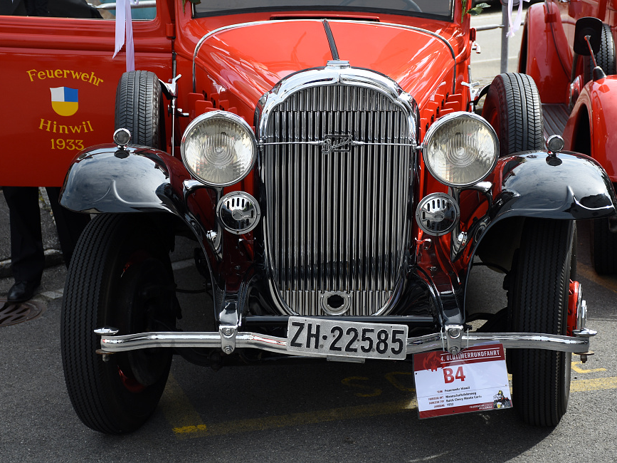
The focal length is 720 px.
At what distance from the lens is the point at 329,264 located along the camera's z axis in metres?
2.69

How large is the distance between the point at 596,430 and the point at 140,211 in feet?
6.35

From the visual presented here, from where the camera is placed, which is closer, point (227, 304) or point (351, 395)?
point (227, 304)

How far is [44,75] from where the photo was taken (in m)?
3.95

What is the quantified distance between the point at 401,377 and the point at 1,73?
2689 mm

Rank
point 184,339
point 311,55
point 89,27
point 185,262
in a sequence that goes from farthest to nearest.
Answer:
1. point 185,262
2. point 89,27
3. point 311,55
4. point 184,339

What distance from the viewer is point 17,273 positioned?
4.47 metres

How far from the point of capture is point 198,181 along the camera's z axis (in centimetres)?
265

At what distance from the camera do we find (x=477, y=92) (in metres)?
3.93

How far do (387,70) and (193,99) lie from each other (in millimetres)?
1126

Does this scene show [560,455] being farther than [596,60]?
No

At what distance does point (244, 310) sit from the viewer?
101 inches

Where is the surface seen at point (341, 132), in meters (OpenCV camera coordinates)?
(0.12, -0.35, 2.58)

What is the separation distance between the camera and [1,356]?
3.63 metres

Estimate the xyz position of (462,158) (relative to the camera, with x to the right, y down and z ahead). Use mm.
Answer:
(548, -260, 2552)

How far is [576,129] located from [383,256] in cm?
260

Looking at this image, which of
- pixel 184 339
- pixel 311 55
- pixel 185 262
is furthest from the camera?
pixel 185 262

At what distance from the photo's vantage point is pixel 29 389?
10.7 feet

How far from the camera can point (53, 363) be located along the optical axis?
3.53 meters

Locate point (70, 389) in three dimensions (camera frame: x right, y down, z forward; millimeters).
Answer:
(-874, 578, 2639)

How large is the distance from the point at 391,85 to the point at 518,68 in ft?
18.3

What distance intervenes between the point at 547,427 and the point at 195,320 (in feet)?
6.64

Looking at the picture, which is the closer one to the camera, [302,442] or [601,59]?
[302,442]
